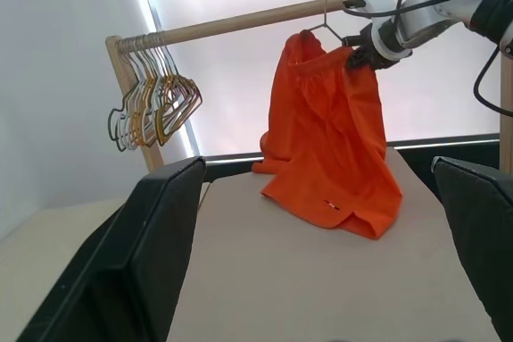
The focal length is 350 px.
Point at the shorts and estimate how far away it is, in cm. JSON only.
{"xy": [326, 132], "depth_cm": 63.9}
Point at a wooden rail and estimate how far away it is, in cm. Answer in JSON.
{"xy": [267, 16], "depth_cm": 67.7}
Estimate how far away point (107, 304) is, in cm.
6.3
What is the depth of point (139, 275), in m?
0.063
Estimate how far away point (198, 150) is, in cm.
120.3
